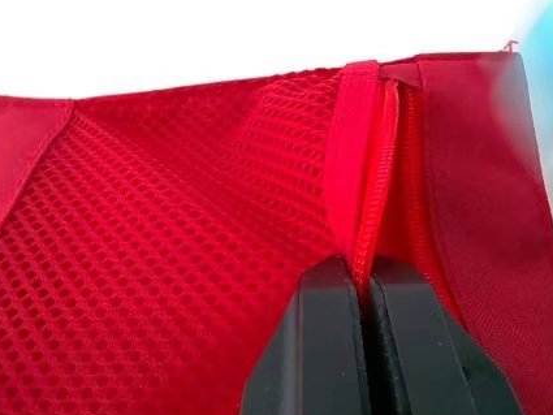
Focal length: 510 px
In the comparison between the spot at (115, 262) and the spot at (348, 12), the closer to the camera is the spot at (115, 262).
The range from the camera to the spot at (251, 268) is 11.1 cm.
From the viewpoint of this photo, the spot at (93, 318) is 11.4 cm away.
The 3D distance between the spot at (251, 268) and the spot at (522, 33) comes to 20.5 cm.
Between the spot at (176, 122) and the spot at (11, 405), the one that comes first in depth is the spot at (11, 405).
The spot at (522, 33) sits 24.2 cm from the camera.
